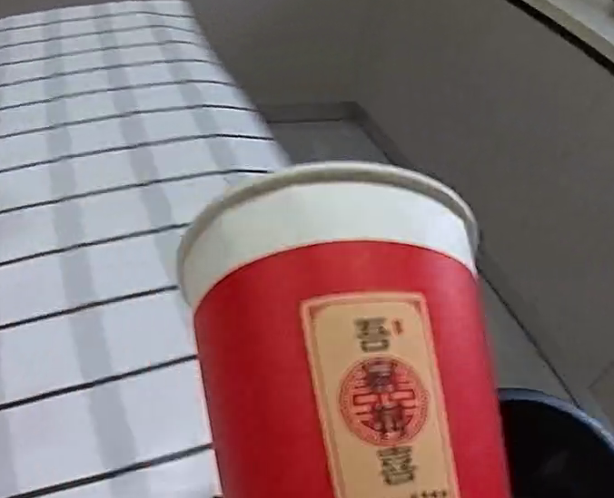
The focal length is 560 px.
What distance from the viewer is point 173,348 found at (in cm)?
21.2

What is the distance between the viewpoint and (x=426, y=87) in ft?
5.582

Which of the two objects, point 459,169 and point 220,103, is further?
point 459,169

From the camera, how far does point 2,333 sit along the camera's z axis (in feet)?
0.660

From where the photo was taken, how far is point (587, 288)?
126.0cm

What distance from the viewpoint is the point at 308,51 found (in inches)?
73.15

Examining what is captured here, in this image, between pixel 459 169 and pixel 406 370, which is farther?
pixel 459 169

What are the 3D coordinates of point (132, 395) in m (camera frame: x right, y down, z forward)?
(-0.066, 0.051, 0.193)

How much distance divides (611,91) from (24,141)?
1.204 meters

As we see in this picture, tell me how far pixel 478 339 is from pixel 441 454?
0.085 feet

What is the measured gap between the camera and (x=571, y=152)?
124.1 cm

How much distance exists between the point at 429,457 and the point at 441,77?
1.695 meters

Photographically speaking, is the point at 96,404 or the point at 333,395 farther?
the point at 96,404

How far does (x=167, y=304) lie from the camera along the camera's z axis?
22.8 centimetres

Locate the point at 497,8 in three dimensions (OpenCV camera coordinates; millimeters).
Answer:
(490, -686, 1363)

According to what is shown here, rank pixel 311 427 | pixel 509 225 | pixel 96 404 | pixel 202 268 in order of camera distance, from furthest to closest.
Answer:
pixel 509 225, pixel 96 404, pixel 202 268, pixel 311 427

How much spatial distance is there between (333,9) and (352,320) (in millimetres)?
1869

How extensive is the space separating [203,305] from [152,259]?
0.479 ft

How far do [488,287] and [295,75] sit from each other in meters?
0.991

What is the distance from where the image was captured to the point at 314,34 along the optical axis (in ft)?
5.964

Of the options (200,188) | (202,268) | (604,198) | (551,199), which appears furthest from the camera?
(551,199)

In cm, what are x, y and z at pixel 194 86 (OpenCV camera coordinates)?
(-7.9, -11.6, 37.5)

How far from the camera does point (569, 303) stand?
132.0 cm
